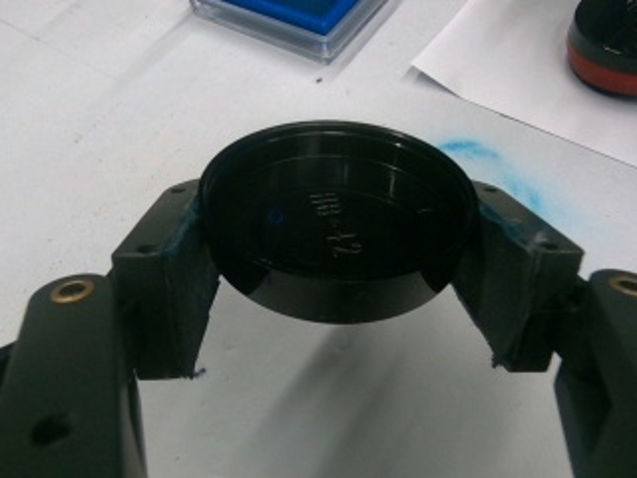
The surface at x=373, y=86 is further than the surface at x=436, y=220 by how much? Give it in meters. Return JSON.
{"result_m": 0.084}

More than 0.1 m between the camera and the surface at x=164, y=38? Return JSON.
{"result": true}

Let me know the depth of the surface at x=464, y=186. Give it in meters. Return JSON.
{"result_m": 0.095}

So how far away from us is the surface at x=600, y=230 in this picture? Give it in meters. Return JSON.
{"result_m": 0.141}

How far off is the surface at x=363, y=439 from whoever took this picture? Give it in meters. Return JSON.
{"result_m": 0.122}

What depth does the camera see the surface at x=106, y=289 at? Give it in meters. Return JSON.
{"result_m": 0.070}

